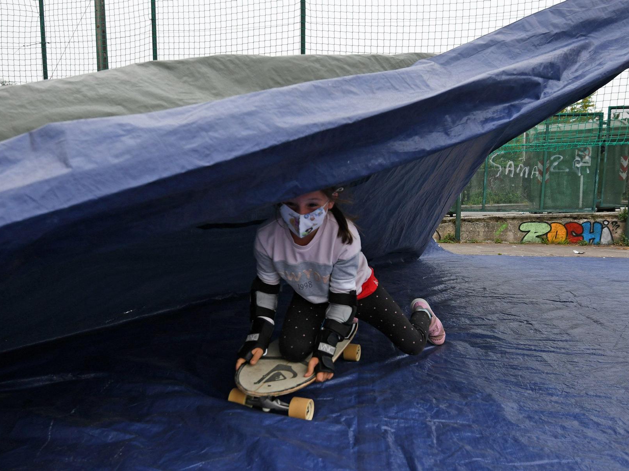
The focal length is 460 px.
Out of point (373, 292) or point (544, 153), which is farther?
point (544, 153)

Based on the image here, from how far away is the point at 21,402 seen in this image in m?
1.33

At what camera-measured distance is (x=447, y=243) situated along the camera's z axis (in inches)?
242

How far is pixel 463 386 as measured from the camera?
4.44ft

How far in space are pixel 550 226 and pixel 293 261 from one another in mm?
5574

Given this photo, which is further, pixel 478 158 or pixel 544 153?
pixel 544 153

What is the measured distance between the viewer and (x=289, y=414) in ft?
3.98

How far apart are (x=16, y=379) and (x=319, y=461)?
104cm

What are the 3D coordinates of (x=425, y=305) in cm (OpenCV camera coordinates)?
(43, 27, 174)

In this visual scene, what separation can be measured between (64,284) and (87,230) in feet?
3.13

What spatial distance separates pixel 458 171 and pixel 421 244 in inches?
33.2

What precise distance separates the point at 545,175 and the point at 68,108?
6168 mm

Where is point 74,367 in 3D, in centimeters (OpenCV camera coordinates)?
(-79, 44, 154)

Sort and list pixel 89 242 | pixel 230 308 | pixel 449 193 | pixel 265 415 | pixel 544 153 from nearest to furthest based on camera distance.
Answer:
pixel 89 242
pixel 265 415
pixel 230 308
pixel 449 193
pixel 544 153

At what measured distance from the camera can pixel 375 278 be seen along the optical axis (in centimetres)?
161

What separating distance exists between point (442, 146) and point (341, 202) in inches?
14.7

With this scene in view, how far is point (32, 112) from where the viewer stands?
40.5 inches

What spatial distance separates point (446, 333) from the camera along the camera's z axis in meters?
1.81

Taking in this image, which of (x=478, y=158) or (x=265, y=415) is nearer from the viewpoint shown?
(x=265, y=415)

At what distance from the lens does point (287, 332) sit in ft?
4.84

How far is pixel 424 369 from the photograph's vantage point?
148 centimetres

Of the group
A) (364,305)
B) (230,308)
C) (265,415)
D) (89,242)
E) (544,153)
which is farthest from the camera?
(544,153)

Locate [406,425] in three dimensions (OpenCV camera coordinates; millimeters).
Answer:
(235, 482, 1158)
